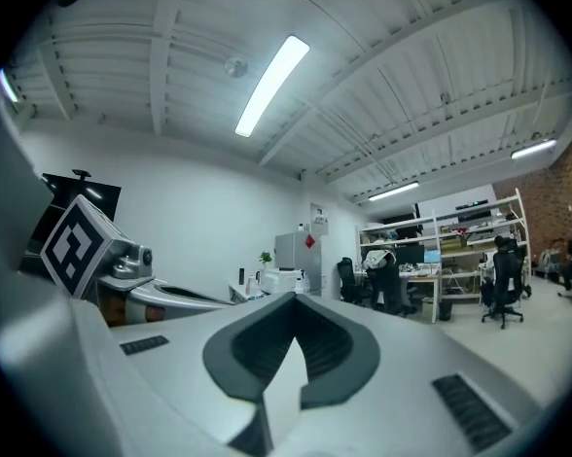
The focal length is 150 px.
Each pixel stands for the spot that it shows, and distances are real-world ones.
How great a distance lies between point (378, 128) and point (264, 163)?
1860 millimetres

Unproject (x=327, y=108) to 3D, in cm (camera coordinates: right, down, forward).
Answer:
(48.4, -145.7, 141.7)

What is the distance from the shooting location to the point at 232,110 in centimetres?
146.6

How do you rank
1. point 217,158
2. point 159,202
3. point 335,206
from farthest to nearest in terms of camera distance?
point 335,206 > point 217,158 > point 159,202

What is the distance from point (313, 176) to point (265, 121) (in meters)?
1.484

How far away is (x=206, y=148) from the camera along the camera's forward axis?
6.233 ft

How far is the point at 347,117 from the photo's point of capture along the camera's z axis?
4.925 feet

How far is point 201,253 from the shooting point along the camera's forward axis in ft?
5.620

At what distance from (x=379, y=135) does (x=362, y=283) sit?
302.5 cm

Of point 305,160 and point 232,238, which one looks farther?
point 305,160

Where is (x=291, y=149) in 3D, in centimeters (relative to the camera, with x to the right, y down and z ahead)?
(7.9, -131.4, 223.0)

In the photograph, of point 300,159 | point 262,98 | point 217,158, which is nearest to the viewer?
point 262,98

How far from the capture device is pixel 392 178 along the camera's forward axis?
259.8cm

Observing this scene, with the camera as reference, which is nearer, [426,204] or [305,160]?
[305,160]

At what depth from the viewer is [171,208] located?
1.574 meters

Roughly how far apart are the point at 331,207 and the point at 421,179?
2.276 metres

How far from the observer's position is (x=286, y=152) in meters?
2.299

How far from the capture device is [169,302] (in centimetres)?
9.3

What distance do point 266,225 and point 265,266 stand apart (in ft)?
2.920

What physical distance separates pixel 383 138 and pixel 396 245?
2185 millimetres

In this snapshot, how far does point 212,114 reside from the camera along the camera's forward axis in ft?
4.866

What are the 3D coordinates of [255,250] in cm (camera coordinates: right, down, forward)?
(-45.1, 32.3, 212.0)

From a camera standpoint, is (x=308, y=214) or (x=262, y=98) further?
(x=308, y=214)
